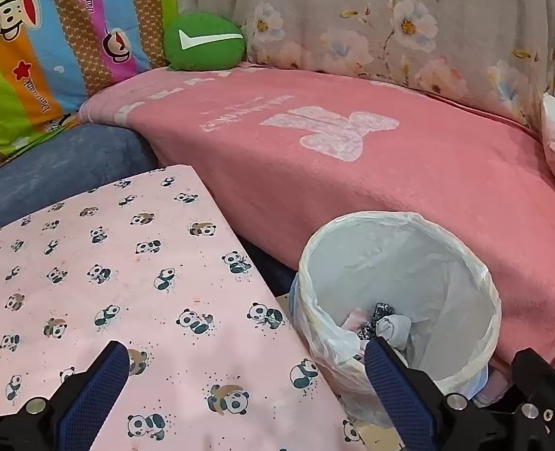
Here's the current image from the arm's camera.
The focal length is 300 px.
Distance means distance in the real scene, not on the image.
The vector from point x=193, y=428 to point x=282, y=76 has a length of 96.3 centimetres.
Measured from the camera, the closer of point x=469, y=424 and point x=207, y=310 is point x=469, y=424.
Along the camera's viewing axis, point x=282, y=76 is 89.6 centimetres out.
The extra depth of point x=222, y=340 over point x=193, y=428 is 6.6 centimetres.
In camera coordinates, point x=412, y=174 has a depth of 42.6 centimetres.
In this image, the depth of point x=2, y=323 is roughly 24.1 centimetres.
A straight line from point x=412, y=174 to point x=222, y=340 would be 36.3 centimetres long.
